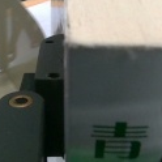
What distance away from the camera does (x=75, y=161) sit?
0.066 m

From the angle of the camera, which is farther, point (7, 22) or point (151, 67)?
point (7, 22)

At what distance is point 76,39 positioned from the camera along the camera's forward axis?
0.160 ft

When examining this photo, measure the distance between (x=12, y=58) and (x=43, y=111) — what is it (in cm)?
30.9

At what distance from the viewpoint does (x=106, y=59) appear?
1.96 inches

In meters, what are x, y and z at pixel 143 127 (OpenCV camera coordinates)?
(0.013, 0.009, 0.059)

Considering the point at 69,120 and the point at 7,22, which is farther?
the point at 7,22

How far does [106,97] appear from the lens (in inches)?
2.16

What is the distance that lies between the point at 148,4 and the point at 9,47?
32.1cm

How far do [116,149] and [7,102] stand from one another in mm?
32

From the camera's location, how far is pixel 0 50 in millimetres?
386

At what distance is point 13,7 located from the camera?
0.966 feet

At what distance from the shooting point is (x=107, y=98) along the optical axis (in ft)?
0.181

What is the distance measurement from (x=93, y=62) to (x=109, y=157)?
2.5 cm

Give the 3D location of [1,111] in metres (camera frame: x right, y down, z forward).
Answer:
(-0.020, 0.008, 0.073)

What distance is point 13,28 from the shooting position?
319 millimetres

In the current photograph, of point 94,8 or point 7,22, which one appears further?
point 7,22

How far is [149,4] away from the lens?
58mm

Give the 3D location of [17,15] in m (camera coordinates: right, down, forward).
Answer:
(-0.067, -0.070, 0.294)
